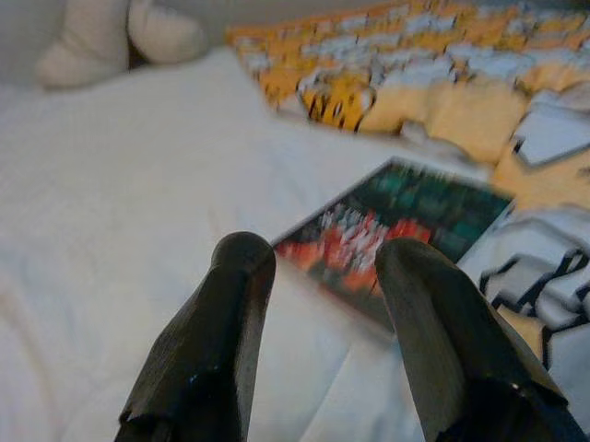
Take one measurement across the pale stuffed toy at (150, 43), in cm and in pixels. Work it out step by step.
Real size: about 39.7 cm
Edge pixels: (53, 43), (206, 43)
Size in pixels = 206 - 53 = 153 px
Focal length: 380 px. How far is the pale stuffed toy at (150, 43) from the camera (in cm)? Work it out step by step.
Depth = focal length * real size / size in pixels = 380 * 39.7 / 153 = 98.6 cm
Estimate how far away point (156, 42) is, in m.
1.005
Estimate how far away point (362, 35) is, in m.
0.984
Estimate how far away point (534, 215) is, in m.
0.321
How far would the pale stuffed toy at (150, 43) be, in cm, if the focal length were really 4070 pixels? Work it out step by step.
Depth = focal length * real size / size in pixels = 4070 * 39.7 / 153 = 1056.1 cm
